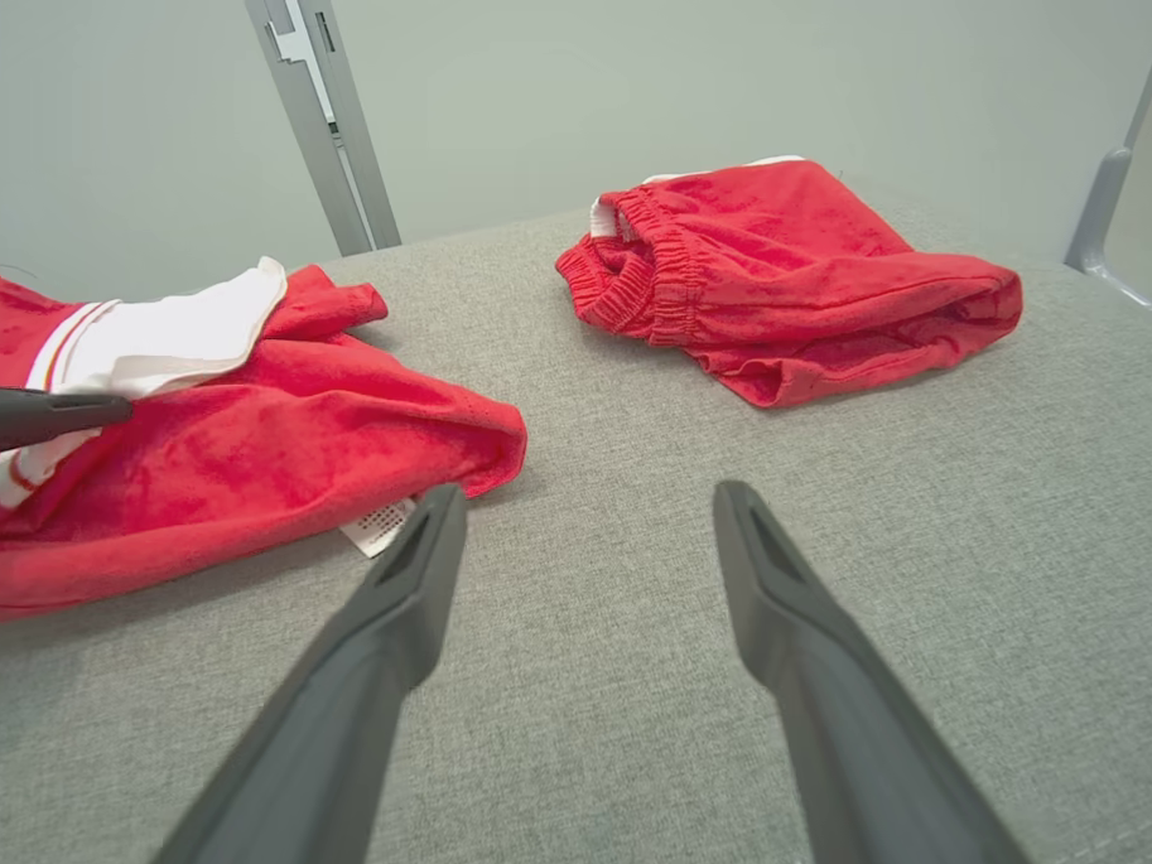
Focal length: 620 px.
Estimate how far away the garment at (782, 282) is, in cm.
28.6
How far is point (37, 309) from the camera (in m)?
0.330
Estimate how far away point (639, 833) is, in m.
0.162
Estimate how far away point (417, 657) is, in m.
0.083
